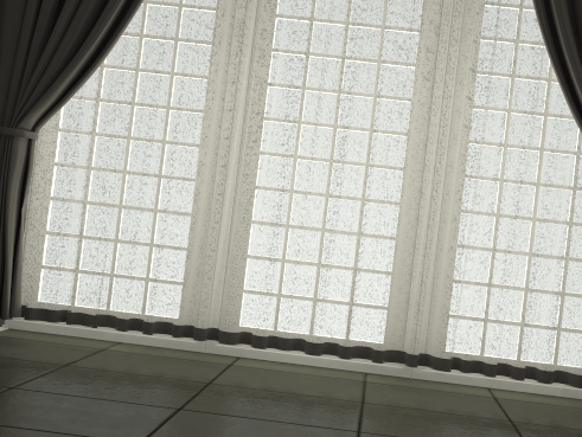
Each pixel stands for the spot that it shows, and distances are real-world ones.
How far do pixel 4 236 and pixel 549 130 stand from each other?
2453 millimetres

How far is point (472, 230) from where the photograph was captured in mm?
4740

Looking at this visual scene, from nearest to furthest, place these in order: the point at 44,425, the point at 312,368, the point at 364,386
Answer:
1. the point at 44,425
2. the point at 364,386
3. the point at 312,368

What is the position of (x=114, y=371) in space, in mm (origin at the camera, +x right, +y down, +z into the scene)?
(-707, 613, 4242)

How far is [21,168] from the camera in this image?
465 centimetres

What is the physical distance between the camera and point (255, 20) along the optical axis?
4829mm

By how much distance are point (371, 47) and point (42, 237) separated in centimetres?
174

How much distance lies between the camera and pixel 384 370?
5010 mm

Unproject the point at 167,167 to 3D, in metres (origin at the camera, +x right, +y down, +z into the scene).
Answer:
(-0.56, -0.23, 4.77)

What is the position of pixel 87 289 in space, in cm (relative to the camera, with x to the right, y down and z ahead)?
(-93, 32, 484)

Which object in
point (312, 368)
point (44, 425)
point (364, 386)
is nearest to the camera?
point (44, 425)

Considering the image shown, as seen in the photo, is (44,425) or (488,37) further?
(488,37)

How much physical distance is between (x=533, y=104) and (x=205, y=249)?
1622 mm

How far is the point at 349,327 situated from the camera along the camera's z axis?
4.68 m

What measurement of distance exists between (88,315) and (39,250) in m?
0.37

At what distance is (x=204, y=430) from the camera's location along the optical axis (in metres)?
3.28

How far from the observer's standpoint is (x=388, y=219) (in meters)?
4.76

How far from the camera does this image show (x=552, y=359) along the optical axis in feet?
15.1

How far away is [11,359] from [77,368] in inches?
11.0

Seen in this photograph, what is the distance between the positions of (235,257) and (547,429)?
1571 millimetres

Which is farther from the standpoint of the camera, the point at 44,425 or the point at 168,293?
the point at 168,293

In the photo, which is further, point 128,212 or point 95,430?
point 128,212

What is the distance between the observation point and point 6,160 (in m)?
4.60
